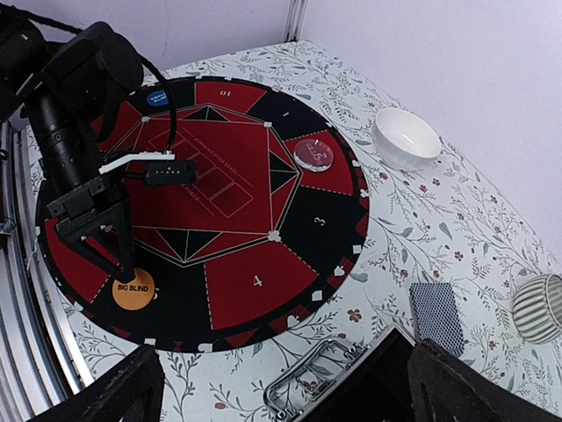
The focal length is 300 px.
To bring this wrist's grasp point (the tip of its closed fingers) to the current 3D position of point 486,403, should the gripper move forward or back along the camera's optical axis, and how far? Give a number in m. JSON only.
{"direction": "back", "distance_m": 0.043}

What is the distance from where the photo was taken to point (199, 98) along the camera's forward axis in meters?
0.49

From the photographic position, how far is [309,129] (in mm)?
483

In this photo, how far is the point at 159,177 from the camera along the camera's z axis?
0.26 meters

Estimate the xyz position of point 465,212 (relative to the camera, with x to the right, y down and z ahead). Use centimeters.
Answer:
(31.1, 0.5, 44.3)

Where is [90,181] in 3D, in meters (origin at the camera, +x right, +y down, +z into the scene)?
(-0.156, -0.023, 0.208)

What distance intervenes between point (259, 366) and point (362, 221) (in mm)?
226

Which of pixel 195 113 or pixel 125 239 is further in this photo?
pixel 195 113

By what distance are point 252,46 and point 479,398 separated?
2.649 ft

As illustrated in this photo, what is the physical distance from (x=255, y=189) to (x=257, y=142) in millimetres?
90

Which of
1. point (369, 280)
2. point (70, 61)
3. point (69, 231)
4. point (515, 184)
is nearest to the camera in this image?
point (70, 61)

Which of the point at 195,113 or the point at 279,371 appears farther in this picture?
the point at 195,113

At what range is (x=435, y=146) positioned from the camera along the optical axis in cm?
43.3

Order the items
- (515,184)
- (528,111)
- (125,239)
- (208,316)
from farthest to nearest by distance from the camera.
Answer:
(515,184) → (528,111) → (208,316) → (125,239)

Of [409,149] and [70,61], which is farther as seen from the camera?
[409,149]

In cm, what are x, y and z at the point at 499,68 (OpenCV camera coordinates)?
(38.6, -25.1, 39.4)

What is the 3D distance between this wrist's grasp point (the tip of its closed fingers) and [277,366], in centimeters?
20.8

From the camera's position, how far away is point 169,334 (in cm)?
27.0

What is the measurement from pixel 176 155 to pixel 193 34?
357 mm

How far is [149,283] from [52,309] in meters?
0.13

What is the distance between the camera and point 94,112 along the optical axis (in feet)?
0.70

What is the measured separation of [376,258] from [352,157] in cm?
17.3

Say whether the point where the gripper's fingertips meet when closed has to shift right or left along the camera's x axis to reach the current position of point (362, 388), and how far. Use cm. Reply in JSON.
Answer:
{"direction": "right", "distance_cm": 7.7}

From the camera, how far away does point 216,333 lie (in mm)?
280

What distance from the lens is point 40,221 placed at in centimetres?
30.5

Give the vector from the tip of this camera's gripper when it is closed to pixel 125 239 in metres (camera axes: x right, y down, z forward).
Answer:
(-0.139, -0.026, 0.143)

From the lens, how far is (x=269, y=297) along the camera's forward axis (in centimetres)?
31.2
